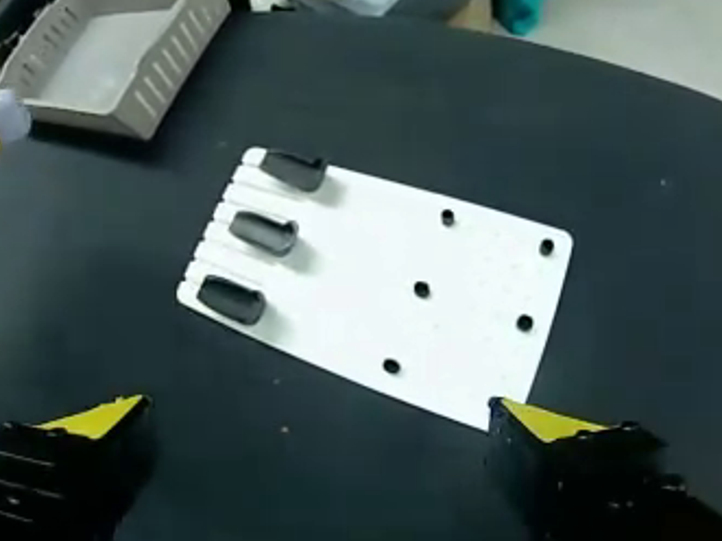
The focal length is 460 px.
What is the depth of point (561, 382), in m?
0.287
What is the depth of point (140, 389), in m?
0.382
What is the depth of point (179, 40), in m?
0.480
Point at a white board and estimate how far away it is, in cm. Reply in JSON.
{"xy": [465, 321], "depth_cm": 31.8}
